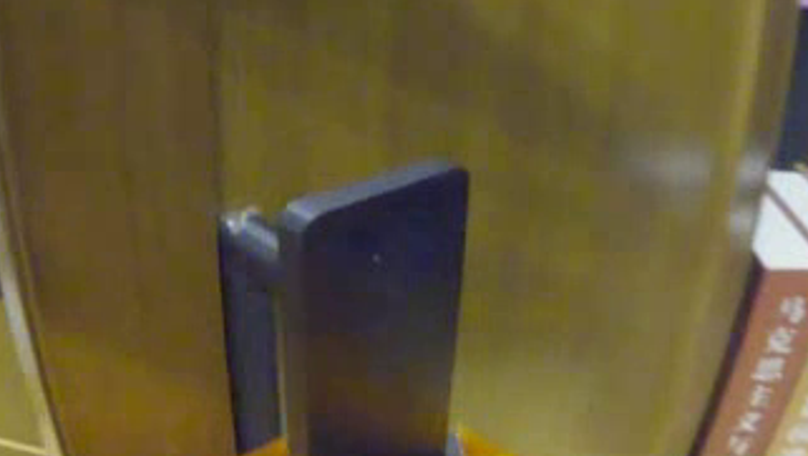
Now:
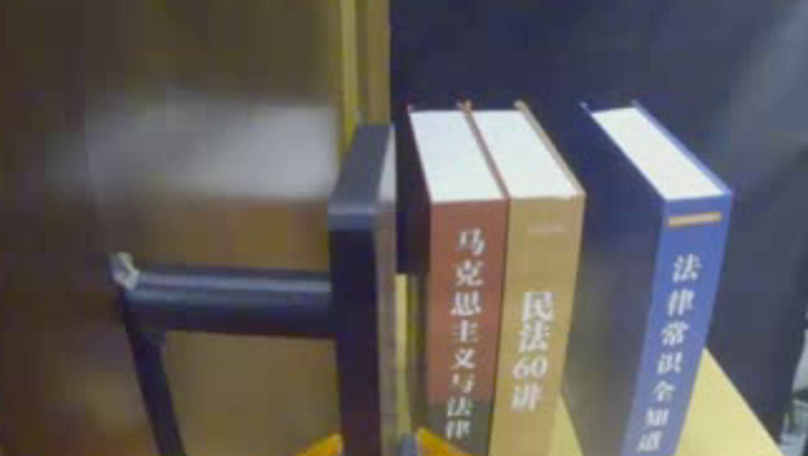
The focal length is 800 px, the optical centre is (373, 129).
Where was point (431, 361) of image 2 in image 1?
[716, 423]
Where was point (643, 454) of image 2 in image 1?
out of view
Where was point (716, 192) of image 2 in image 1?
out of view
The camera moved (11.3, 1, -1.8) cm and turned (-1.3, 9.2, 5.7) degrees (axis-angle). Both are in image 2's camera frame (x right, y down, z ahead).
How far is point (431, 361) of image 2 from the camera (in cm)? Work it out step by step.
In image 1: (716, 423)
Lens distortion: too large to triangulate
Depth ≈ 44.5 cm
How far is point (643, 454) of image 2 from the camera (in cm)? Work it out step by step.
In image 1: out of view, so can't triangulate
Depth ≈ 46.6 cm
